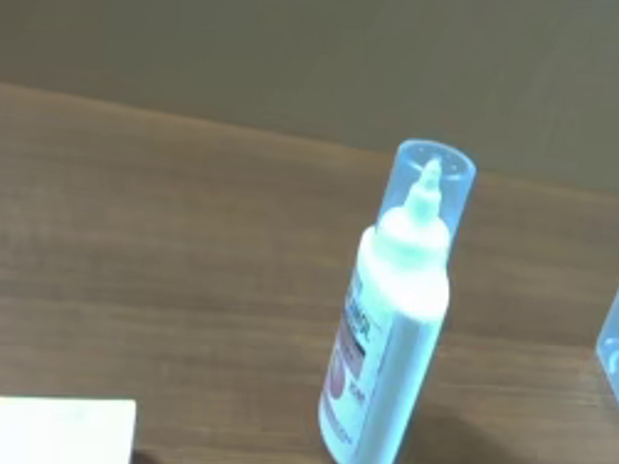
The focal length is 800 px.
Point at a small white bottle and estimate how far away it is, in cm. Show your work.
Position in the image: (395, 309)
Opposite edges: (345, 298), (439, 322)
Size in the image = sqrt((439 - 345)^2 + (322 - 298)^2) = 97 px
True size: about 3.8 cm
Distance from the camera = focal length * true size / size in the image = 800 * 3.8 / 97 = 31.3 cm
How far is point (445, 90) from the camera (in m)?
0.604
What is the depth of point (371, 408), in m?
0.311
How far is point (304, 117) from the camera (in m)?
0.600
